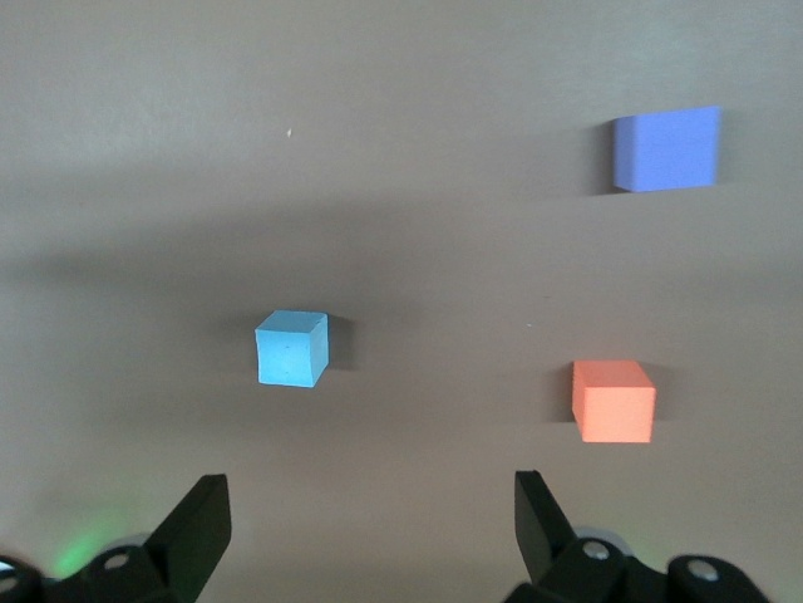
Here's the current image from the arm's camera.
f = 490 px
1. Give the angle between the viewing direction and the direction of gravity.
~21 degrees.
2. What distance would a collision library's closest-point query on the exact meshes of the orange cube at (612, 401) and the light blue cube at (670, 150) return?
~177 mm.
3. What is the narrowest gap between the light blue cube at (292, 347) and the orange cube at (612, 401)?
~255 mm.
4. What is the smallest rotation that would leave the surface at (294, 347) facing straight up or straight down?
~8 degrees.
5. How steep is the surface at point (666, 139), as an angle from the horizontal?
~2 degrees.
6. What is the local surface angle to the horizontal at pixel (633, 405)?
~6 degrees.
